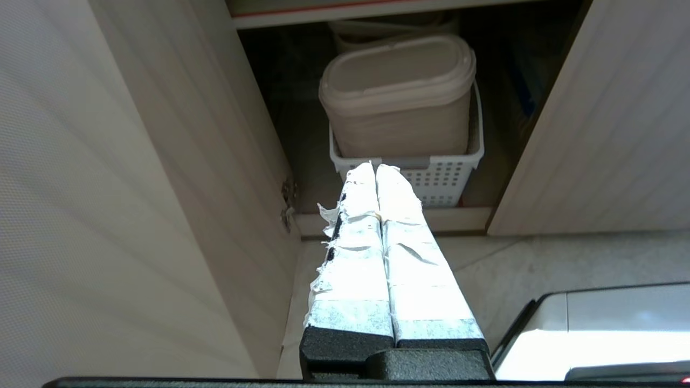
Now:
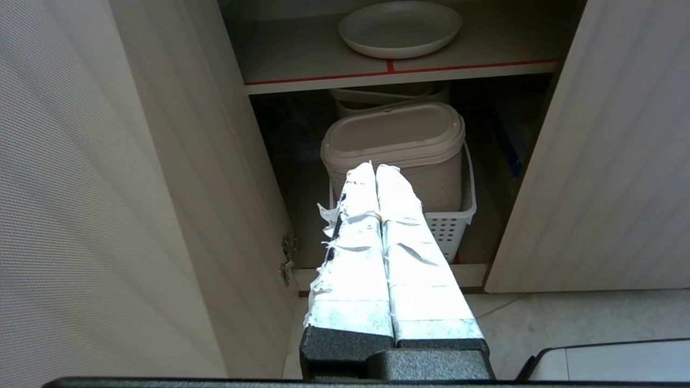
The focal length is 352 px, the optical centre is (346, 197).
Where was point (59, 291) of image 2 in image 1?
[45, 259]
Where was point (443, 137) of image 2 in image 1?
[452, 75]
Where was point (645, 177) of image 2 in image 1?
[670, 117]
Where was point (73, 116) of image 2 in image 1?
[28, 64]
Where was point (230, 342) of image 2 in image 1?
[235, 291]
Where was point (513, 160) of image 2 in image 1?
[525, 98]
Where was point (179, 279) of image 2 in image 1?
[175, 235]
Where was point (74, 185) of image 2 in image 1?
[43, 144]
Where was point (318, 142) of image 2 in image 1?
[316, 81]
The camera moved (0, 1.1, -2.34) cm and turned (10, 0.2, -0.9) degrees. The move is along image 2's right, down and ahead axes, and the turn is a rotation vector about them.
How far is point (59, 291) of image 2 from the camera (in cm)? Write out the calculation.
In image 1: (45, 259)
Lens distortion: small
Corrected for the turn = (45, 259) rotated by (-10, -0.2, 0.9) degrees = (27, 320)
Shift in x = 27 - 59 = -32 px
Pixels from centre = 27 - 346 = -319 px
Depth = (focal length × move right - pixels from centre × move ahead) / shift = (352 × 0 - (-319) × (-2.34)) / (-32) = (0 - 746.46) / (-32) = -746.46 / (-32) = 23.3 cm
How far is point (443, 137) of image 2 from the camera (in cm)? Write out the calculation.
In image 1: (452, 75)
Lens distortion: small
Corrected for the turn = (452, 75) rotated by (-10, -0.2, 0.9) degrees = (448, 142)
Shift in x = 448 - 443 = 5 px, too small to triangulate
Depth ≈ 54.2 cm
